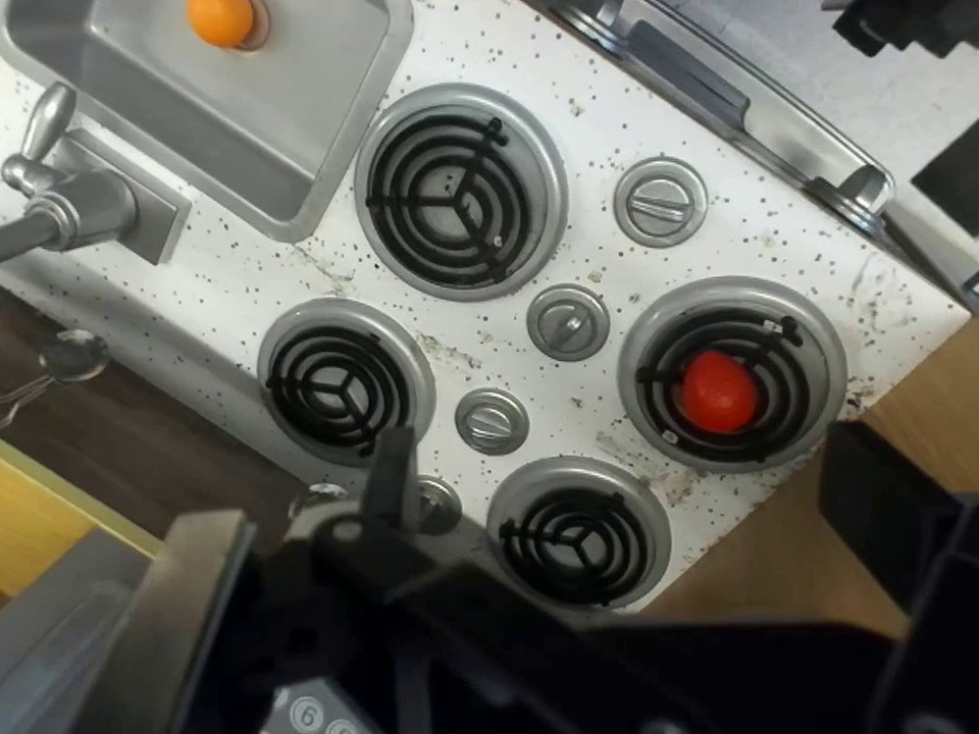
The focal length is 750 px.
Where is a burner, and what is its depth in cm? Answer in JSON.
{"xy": [461, 190], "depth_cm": 46.0}
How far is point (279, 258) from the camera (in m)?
0.53
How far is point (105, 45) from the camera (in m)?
0.55
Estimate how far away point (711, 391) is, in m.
0.45
